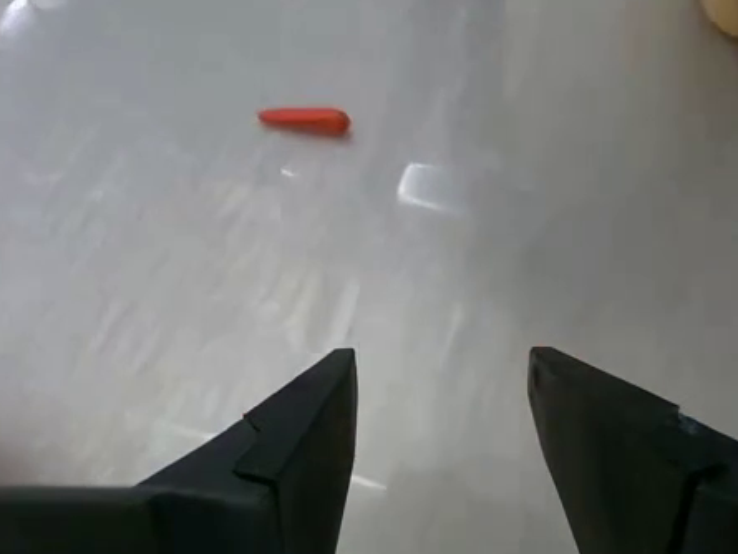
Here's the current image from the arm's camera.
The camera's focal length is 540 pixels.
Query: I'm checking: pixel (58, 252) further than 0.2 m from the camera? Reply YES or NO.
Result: YES.
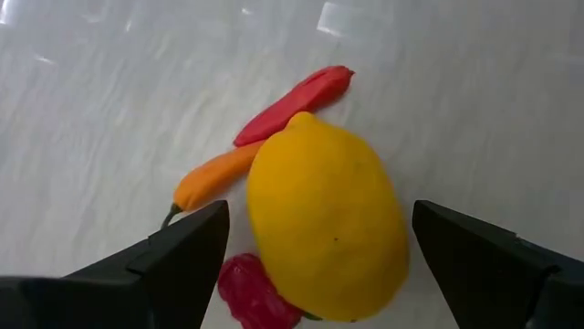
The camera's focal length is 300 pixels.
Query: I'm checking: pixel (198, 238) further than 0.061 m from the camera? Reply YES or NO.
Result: YES.
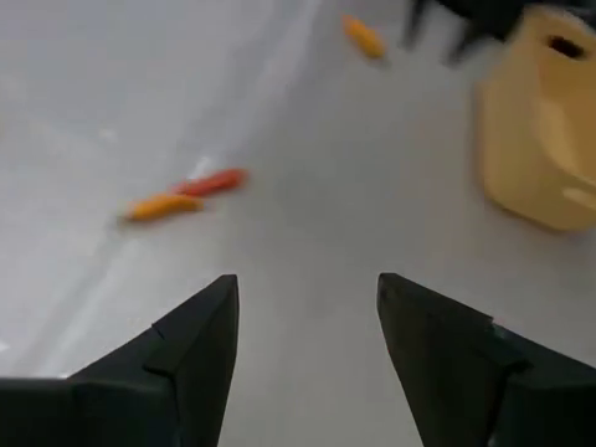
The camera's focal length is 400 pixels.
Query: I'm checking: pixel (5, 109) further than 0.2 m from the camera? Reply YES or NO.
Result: YES.
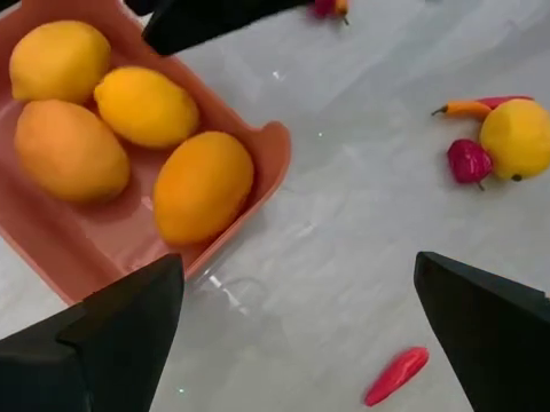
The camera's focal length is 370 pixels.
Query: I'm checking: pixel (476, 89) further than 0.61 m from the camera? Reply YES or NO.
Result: NO.
